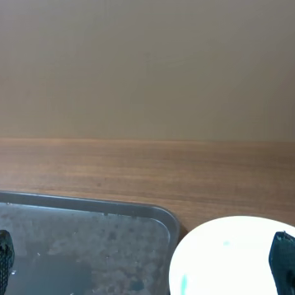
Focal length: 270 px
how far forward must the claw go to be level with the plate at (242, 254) 158 millimeters
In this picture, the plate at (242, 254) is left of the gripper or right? right
